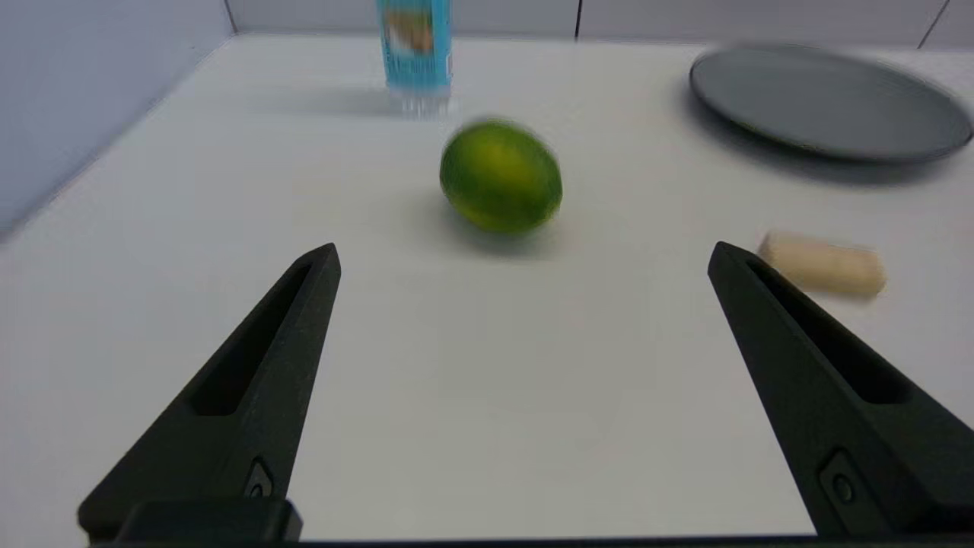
Q1. Suppose a lens blur is added that grows stronger with distance from the camera. Which of the green lime or the bottle located at <407, 74> would be more blurred?
A1. the bottle

Q2. If a cord tied at the lens exactly reached the green lime, would it be too short for the bottle located at <407, 74>?
A2. yes

Q3. Which of the green lime or the bottle located at <407, 74> leaves more empty space between itself and the bottom of the image?
A3. the bottle

